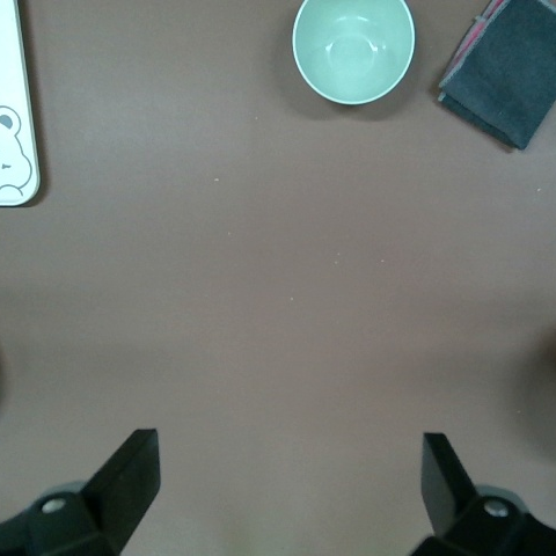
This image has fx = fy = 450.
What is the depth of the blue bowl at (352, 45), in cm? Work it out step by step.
Actual size ≈ 12.4 cm
Edges: (293, 52), (412, 52)
Size in the image = 412 - 293 = 119 px
Depth = focal length * actual size / size in the image = 450 * 12.4 / 119 = 46.9 cm
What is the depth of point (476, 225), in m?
0.53
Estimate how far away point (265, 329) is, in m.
0.56
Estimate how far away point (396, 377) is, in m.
0.57
